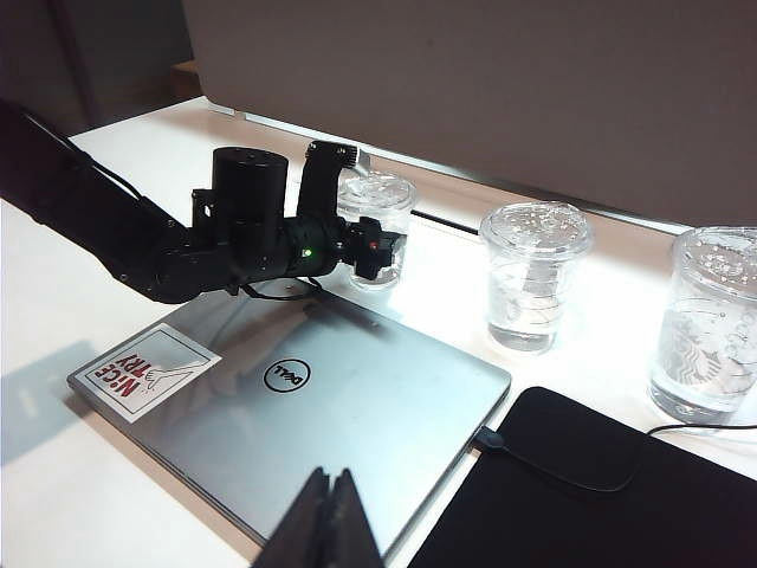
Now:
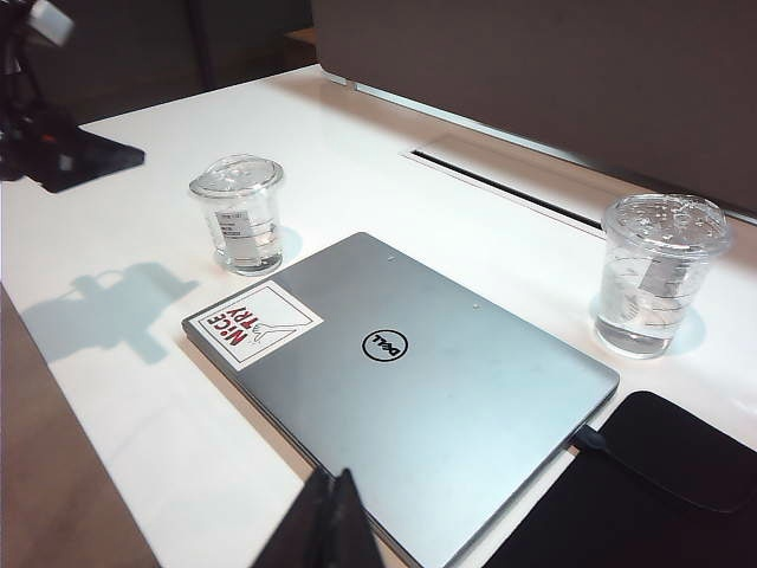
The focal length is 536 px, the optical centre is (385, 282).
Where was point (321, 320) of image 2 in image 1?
[218, 358]
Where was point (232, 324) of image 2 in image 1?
[122, 374]
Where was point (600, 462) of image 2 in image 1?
[501, 460]
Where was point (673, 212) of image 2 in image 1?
[541, 218]
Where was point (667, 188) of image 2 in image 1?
[543, 194]
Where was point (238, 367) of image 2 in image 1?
[131, 419]
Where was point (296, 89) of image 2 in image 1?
[182, 122]
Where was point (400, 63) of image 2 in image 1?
[285, 92]
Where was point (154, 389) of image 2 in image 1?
[40, 455]
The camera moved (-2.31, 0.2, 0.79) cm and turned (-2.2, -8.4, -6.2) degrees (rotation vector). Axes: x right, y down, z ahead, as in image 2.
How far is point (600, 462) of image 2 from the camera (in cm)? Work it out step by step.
In image 1: (501, 460)
Lens distortion: small
Corrected for the turn = (501, 460) rotated by (2.2, 8.4, 6.2) degrees = (565, 460)
Disparity in x = 565 - 600 = -35 px
Pixels from centre = 565 - 385 = 180 px
Depth = (focal length * move right - pixels from centre * move ahead) / disparity = (536 * (-2.31) - 180 * 0.79) / (-35) = (-1238.16 - 142.2) / (-35) = -1380.36 / (-35) = 39.4 cm
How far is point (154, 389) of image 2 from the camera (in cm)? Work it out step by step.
In image 1: (40, 455)
Lens distortion: small
Corrected for the turn = (40, 455) rotated by (2.2, 8.4, 6.2) degrees = (131, 389)
Disparity in x = 131 - 154 = -23 px
Pixels from centre = 131 - 385 = -254 px
Depth = (focal length * move right - pixels from centre * move ahead) / disparity = (536 * (-2.31) - (-254) * 0.79) / (-23) = (-1238.16 - (-200.66)) / (-23) = -1037.5 / (-23) = 45.1 cm
